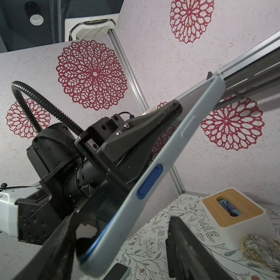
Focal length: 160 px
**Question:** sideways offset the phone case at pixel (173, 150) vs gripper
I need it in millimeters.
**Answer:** 27 millimeters to the right

